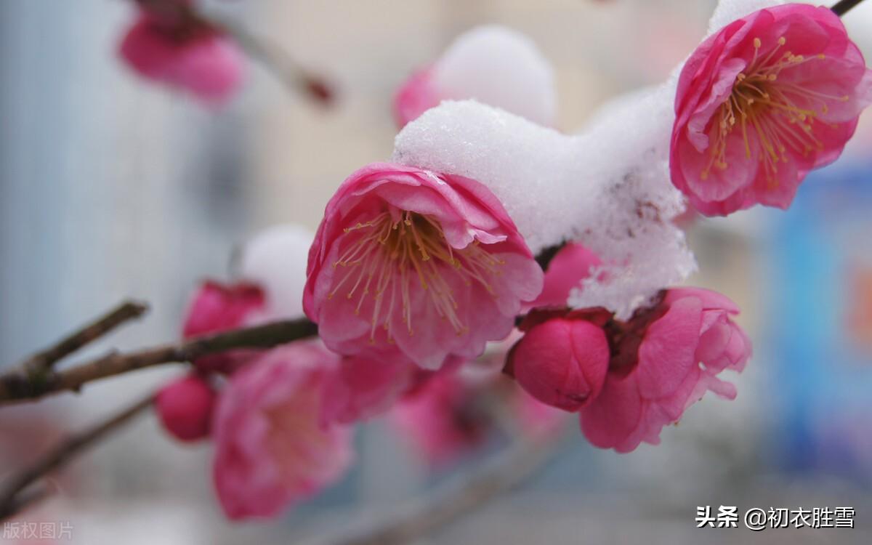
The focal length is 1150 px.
Give the depth of the flower center at column 408, row 265 relative to the camera. In millimetres, please. Digits only. -> 122
Estimate, in the real 3D scene, the distance from point column 447, row 187 to the twig at column 83, row 336. In millimetres, please. Digits only. -> 43
How far off is the twig at column 83, row 336 from whoever took this picture? In millimetres, please. Digits only. -> 119
